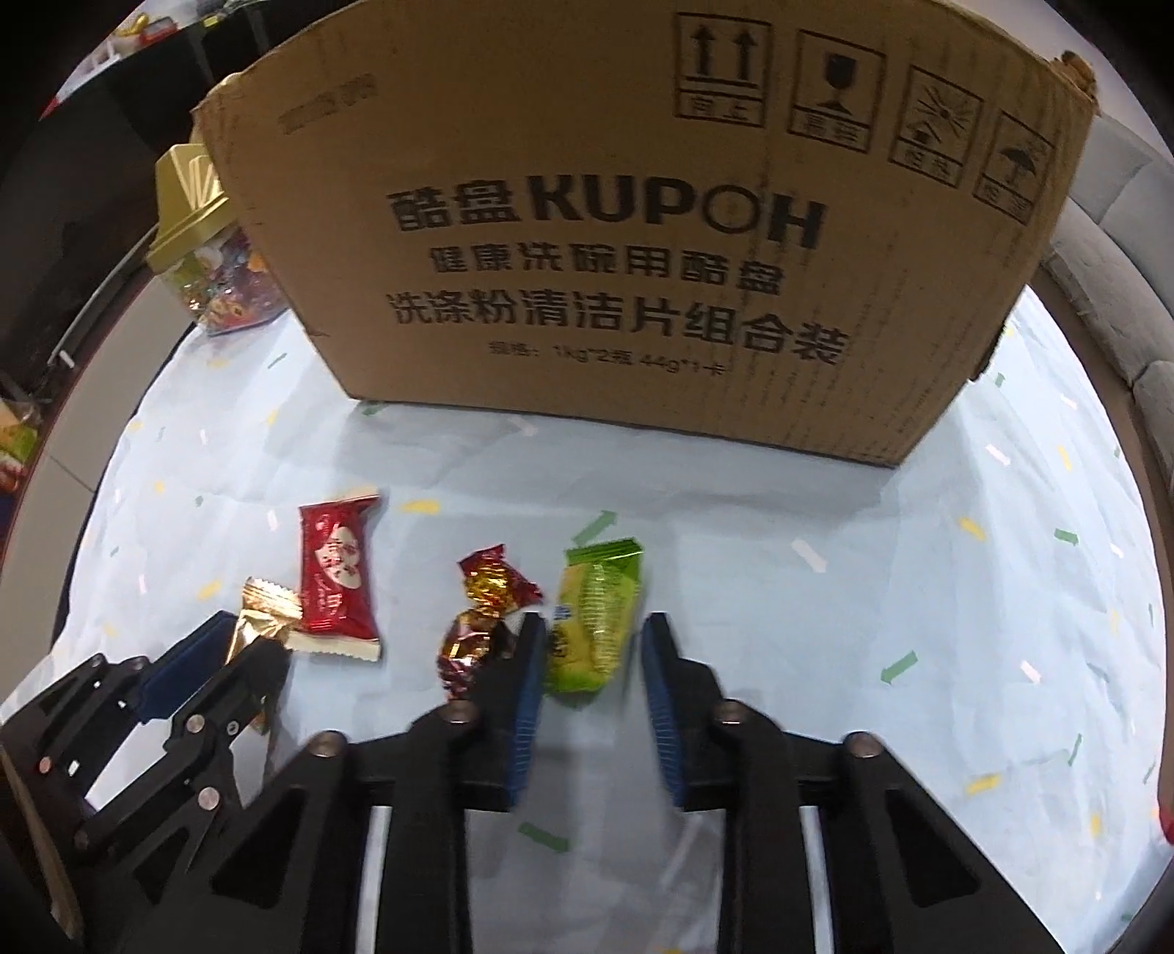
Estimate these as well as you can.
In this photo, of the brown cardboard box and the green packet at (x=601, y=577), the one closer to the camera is the brown cardboard box.
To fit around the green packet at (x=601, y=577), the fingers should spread 2.0 centimetres.
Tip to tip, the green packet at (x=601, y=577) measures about 4.2 centimetres.
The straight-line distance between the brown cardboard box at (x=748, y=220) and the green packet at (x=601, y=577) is 9.3 centimetres.
